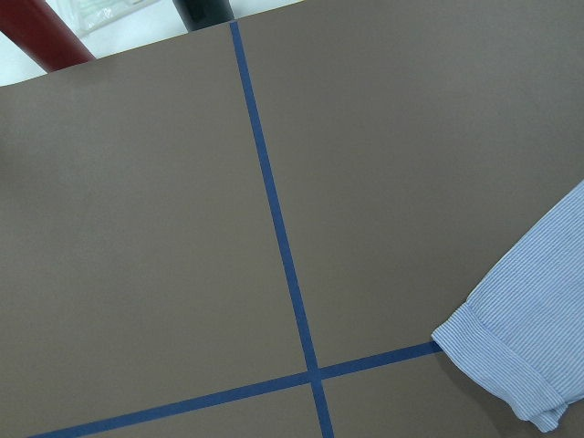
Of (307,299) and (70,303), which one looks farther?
(70,303)

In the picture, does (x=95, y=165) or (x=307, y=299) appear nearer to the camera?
(x=307, y=299)

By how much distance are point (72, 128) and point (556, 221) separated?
513 mm

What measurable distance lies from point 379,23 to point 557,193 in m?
0.257

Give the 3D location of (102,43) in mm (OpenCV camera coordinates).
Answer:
(-285, -267, 635)

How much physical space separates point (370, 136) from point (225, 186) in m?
0.159

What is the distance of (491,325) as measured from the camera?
1.219ft

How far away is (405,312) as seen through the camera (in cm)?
38.8

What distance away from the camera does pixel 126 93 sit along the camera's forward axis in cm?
48.6

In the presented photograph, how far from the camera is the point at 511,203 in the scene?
0.402 meters

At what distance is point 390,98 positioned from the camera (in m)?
0.445

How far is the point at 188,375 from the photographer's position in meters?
0.396

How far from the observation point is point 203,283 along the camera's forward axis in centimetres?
41.7

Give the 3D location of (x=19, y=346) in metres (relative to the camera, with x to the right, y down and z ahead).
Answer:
(-0.273, 0.125, 0.422)

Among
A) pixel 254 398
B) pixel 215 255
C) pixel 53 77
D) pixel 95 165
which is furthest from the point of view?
pixel 53 77

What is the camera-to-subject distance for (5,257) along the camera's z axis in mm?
450

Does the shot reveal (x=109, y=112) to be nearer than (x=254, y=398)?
No

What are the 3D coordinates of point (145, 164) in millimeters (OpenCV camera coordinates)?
(-159, -61, 459)

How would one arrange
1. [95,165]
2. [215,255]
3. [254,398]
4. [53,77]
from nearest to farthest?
[254,398], [215,255], [95,165], [53,77]

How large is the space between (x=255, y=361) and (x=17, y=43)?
0.477 metres

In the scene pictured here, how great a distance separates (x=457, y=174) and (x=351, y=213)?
110mm

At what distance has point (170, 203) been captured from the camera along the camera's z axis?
1.456 feet

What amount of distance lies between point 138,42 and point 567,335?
646mm
